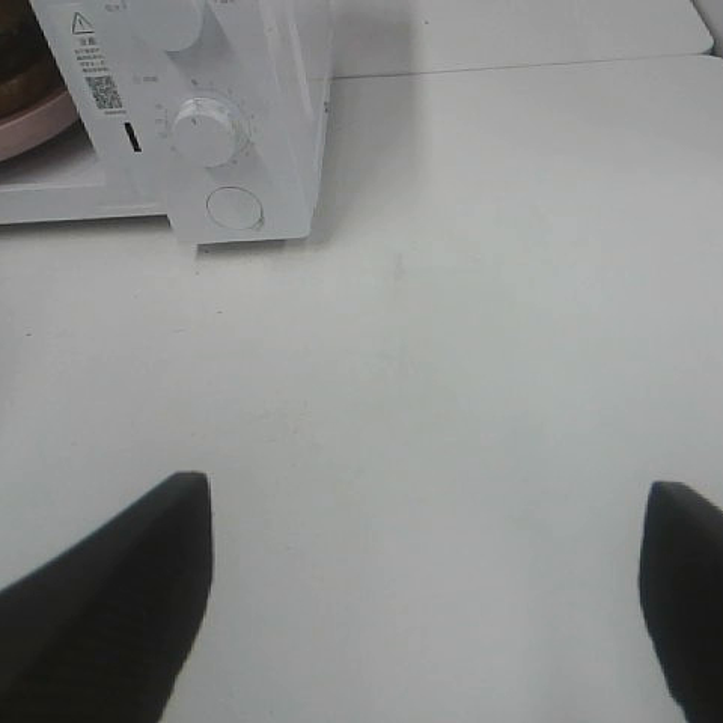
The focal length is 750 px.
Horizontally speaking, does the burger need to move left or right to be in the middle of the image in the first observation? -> Right
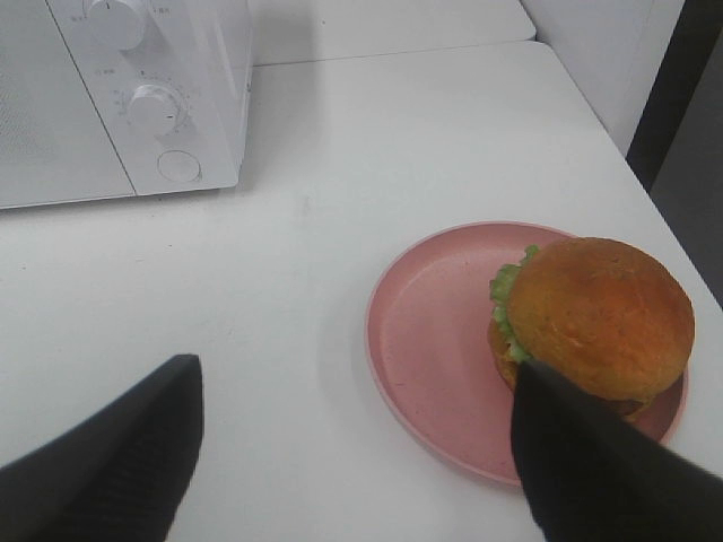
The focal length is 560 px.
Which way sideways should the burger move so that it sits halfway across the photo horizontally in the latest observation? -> Left
